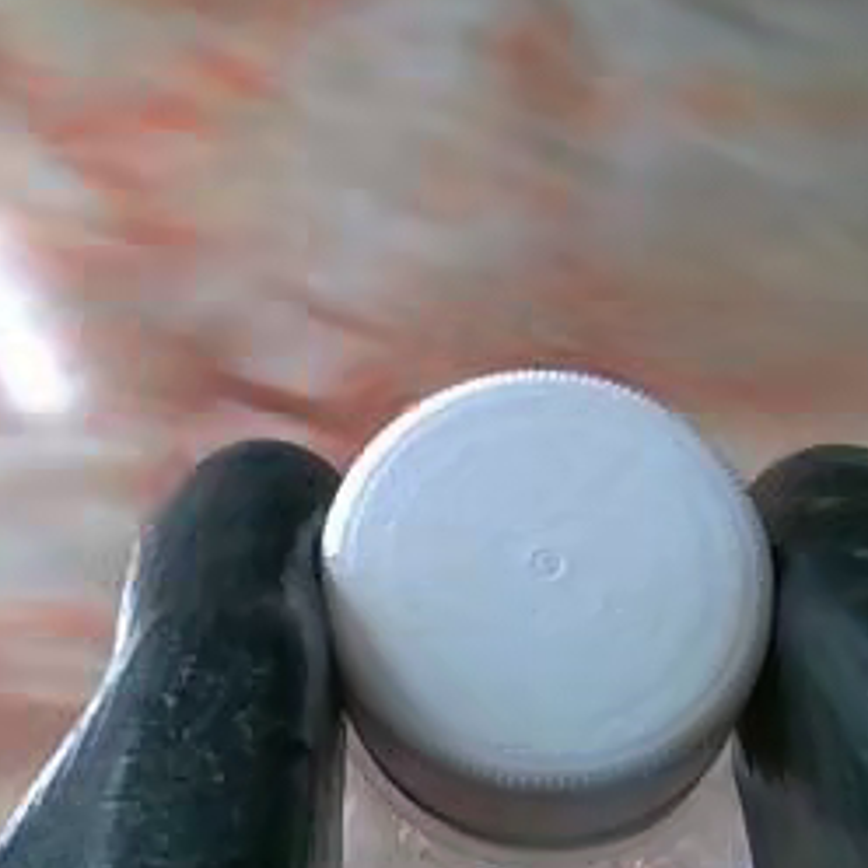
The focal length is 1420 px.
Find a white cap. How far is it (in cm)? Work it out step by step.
Pixel: (547, 558)
Opposite edges: (512, 376), (594, 838)
Size in pixels = sqrt((594 - 512)^2 + (838 - 376)^2) = 469 px
Real size ≈ 3.1 cm
Depth = focal length * real size / size in pixels = 1420 * 3.1 / 469 = 9.4 cm
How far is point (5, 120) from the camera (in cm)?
44.6
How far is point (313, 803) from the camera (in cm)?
6.8
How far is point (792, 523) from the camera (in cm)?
9.3
